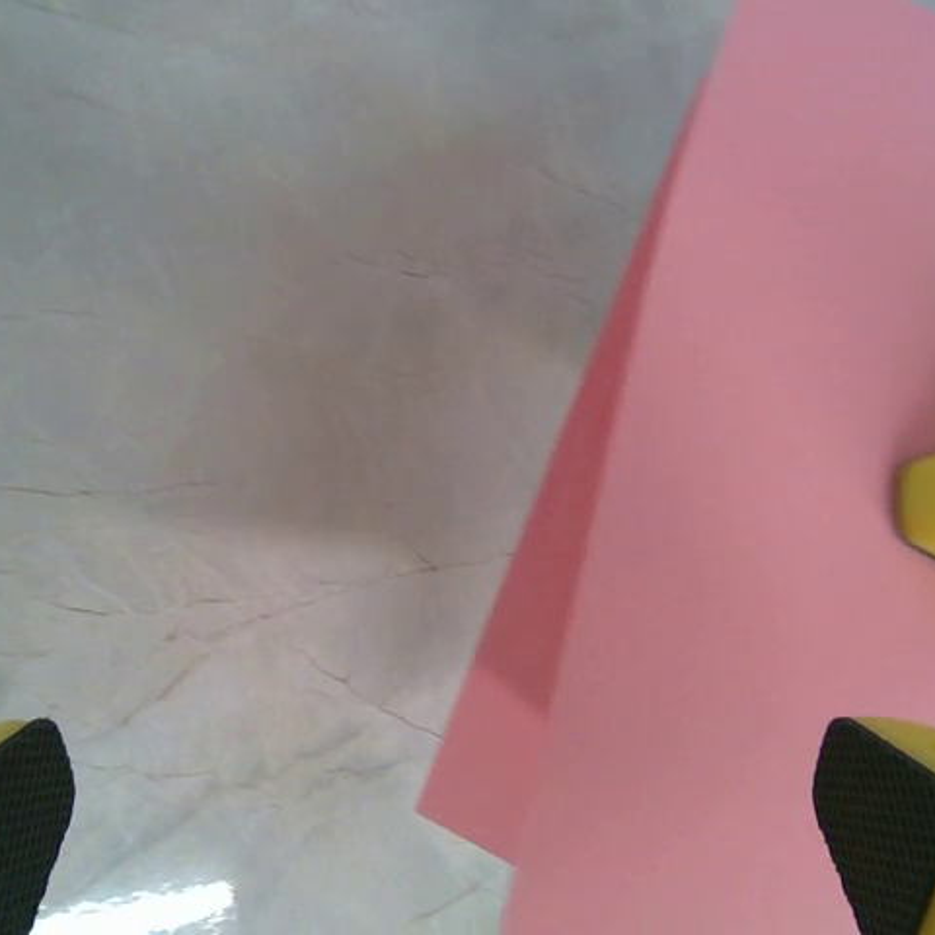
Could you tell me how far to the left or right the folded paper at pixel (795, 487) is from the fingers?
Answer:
0.068 metres to the right
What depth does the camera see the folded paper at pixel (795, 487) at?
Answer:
approximately 0.144 metres
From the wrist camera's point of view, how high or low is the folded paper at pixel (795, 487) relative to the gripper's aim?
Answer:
0.006 metres up
